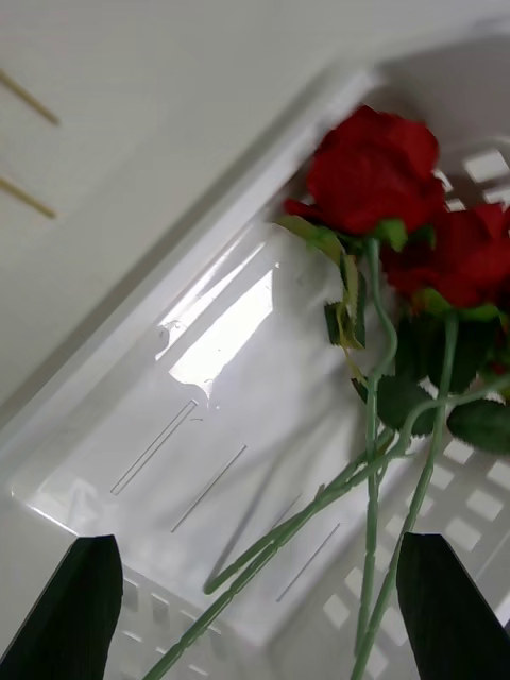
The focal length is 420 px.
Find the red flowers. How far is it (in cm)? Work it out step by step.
Pixel: (377, 176)
Edges: (307, 175), (434, 165)
Apparent size = sqrt((434 - 307)^2 + (175 - 165)^2) = 127 px
Real size: about 6.7 cm
Depth = focal length * real size / apparent size = 420 * 6.7 / 127 = 22.2 cm
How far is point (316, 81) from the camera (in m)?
0.269
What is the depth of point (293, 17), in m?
0.258
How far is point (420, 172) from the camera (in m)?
0.215
